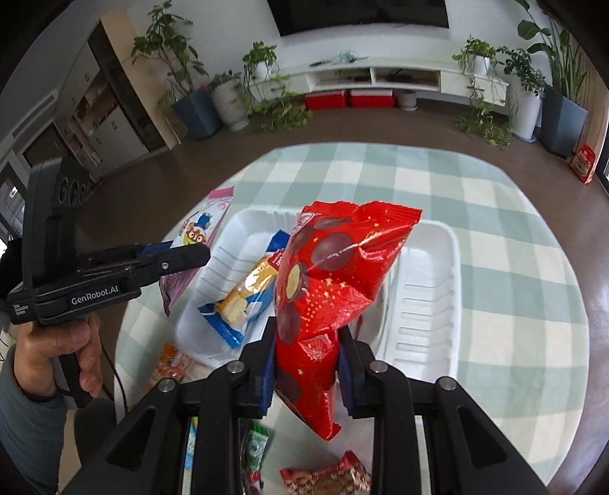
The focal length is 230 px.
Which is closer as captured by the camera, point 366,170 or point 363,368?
point 363,368

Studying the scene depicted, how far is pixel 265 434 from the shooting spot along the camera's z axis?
0.525 ft

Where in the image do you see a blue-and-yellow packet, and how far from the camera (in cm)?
(243, 297), 21.2 cm

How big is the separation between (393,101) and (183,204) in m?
1.818

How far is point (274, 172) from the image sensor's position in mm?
377

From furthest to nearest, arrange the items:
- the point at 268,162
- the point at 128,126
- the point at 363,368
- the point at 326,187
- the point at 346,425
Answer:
the point at 128,126, the point at 268,162, the point at 326,187, the point at 346,425, the point at 363,368

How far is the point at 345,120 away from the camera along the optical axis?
1580mm

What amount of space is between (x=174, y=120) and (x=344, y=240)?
2988 mm

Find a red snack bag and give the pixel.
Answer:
(335, 274)

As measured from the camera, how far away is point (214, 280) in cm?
26.0

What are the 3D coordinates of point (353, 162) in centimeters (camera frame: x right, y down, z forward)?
(7.7, -15.9, 34.1)

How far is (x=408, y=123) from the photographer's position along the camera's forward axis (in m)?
1.381

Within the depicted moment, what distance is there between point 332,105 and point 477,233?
202.3cm

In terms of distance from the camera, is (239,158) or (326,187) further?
(239,158)

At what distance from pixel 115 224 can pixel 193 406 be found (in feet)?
8.158

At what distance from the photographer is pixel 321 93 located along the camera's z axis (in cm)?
165.5

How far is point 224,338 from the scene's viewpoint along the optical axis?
0.203m

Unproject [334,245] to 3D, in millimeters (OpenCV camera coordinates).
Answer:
(11, -6, 86)

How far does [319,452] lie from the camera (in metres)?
0.145
